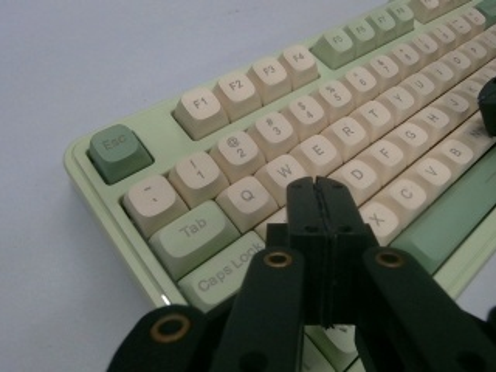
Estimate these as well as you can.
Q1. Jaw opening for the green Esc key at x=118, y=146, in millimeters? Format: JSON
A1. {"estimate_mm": 21}

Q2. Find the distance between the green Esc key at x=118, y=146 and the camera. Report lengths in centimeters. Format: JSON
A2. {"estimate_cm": 12.7}

